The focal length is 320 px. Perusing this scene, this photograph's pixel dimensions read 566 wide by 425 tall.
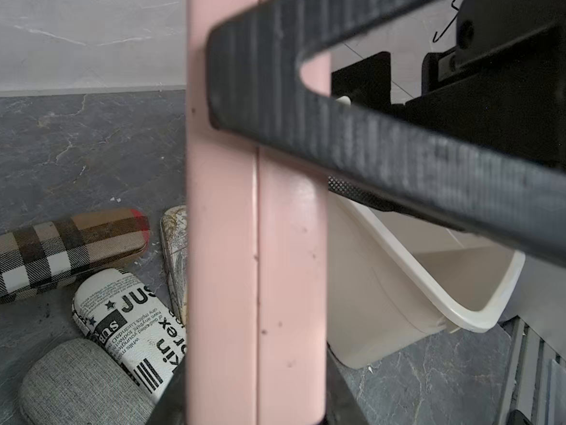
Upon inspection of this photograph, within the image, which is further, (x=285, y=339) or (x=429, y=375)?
(x=429, y=375)

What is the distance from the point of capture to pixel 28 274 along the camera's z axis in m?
0.267

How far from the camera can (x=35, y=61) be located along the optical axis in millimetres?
436

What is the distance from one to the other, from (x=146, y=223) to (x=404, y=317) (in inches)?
11.10

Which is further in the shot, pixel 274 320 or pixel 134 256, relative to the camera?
pixel 134 256

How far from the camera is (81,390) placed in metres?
0.239

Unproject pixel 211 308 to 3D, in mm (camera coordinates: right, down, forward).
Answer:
(-15, 18, 66)

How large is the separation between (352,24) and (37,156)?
46.3 cm

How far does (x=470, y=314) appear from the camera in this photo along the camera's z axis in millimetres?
281

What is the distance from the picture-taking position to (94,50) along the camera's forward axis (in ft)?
1.588

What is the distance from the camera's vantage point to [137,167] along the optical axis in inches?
17.56

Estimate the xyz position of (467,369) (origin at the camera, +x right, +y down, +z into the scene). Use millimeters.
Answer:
(261, 208, 502)

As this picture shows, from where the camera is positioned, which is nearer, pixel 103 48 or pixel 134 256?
pixel 134 256

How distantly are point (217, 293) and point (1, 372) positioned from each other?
0.299m

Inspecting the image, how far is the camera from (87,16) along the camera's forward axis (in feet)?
1.459

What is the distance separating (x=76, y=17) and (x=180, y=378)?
1.781 ft

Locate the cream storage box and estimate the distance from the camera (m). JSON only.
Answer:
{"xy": [486, 312], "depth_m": 0.294}

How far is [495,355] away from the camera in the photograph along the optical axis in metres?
0.550
